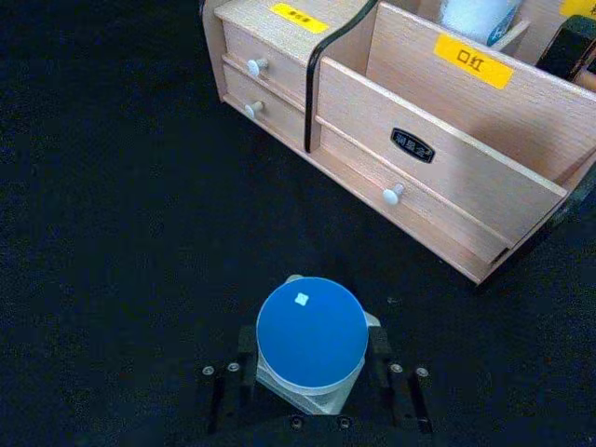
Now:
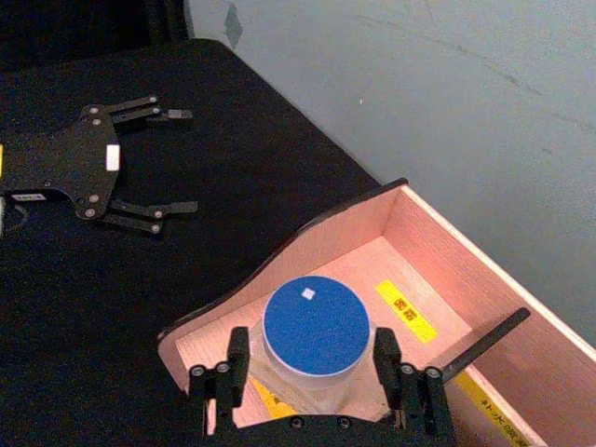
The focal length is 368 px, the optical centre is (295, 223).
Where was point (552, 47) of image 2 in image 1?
out of view
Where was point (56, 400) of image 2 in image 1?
[120, 123]
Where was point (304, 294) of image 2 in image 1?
moved
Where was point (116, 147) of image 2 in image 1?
out of view
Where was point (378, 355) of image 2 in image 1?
on the gripper
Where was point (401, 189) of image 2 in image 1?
out of view
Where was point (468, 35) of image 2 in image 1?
out of view
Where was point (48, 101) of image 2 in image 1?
out of view
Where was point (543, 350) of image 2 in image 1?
out of view
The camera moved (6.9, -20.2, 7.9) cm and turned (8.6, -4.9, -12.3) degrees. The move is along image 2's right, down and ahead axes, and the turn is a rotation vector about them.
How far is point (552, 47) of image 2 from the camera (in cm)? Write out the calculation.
In image 1: out of view, so can't triangulate
Depth ≈ 25.0 cm
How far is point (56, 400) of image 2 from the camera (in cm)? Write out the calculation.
In image 1: (120, 123)
Lens distortion: small
Without the rotation = (120, 123) rotated by (-8.6, 4.9, 12.3) degrees = (180, 153)
Parallax in y = 153 − 400 = -247 px
Pixels from centre = 153 − 223 = -70 px
Depth = (focal length × move down − pixels from centre × move ahead) / parallax = (368 × (-20.2) − (-70) × 7.9) / (-247) = (-7433.6 − (-553)) / (-247) = -6880.6 / (-247) = 27.9 cm
